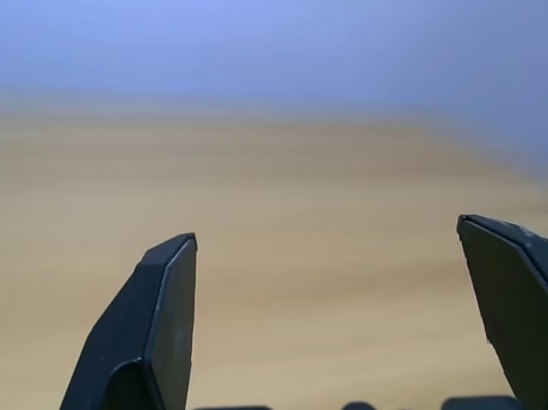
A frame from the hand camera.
farther from lens, pixel [426, 12] or pixel [186, 253]: pixel [426, 12]
true distance pixel [161, 38] to pixel [426, 12]: 35.1 cm
d(pixel [312, 89], pixel [207, 64]): 14.7 cm
